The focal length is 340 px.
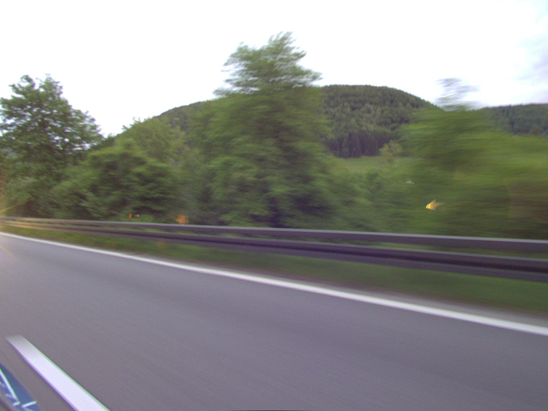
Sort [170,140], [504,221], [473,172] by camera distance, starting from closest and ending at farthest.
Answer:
[504,221] → [473,172] → [170,140]

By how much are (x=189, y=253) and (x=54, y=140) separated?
32784 millimetres

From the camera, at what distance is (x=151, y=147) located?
199ft

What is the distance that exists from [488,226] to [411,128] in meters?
4.68

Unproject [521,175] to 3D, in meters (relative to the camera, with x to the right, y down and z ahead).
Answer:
(7.41, -0.86, 10.25)

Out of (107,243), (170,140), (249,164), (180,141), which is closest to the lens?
(107,243)

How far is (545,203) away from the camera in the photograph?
987 centimetres

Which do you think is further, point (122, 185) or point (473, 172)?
point (122, 185)

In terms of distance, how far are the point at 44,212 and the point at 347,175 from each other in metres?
29.4

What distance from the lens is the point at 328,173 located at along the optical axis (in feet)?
93.0

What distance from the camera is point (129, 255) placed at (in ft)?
37.4

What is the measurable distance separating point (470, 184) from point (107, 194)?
2288 cm

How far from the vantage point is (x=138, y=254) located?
37.6ft

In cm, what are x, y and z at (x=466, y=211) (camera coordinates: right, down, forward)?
(609, 18, 1081)

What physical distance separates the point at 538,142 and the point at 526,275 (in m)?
24.5

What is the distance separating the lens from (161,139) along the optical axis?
207 ft

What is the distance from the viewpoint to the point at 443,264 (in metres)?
5.59

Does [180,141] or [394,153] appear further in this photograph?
[394,153]

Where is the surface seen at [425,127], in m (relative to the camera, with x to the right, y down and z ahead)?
(5.84, -2.92, 13.15)

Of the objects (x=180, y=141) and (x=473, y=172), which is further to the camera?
(x=180, y=141)

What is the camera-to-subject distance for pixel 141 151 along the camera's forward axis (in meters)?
25.8

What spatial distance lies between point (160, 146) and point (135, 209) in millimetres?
41438

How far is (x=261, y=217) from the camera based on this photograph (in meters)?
25.1
